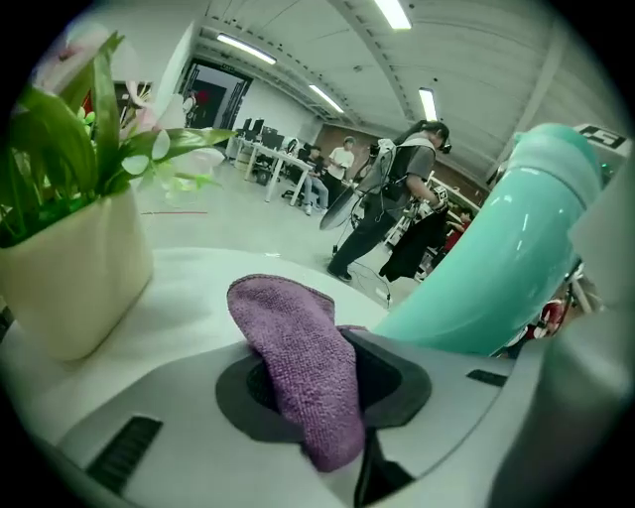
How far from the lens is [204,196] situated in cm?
154.4

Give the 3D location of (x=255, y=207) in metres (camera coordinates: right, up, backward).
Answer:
(-0.898, 0.666, -1.935)

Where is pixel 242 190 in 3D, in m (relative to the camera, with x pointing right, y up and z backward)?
(-1.325, 1.124, -2.275)

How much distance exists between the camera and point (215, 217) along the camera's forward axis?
4.422 ft

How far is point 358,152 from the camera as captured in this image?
4096mm

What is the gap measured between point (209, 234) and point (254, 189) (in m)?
1.803

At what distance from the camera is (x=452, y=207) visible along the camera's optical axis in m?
2.457

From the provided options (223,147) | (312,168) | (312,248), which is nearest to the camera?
(312,248)

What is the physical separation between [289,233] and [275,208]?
709mm

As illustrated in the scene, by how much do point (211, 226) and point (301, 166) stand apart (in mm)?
1690

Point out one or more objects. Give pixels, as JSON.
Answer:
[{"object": "cloth", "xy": [304, 373]}, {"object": "teal bottle", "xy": [506, 263]}]

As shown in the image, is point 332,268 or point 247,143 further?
point 247,143

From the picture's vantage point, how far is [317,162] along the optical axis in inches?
113.36

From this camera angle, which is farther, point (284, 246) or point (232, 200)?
point (232, 200)

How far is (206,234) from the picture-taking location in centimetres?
111.4

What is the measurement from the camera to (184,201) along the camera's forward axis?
4.157ft

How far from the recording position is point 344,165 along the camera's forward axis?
2915 millimetres

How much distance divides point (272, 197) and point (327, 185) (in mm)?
1322
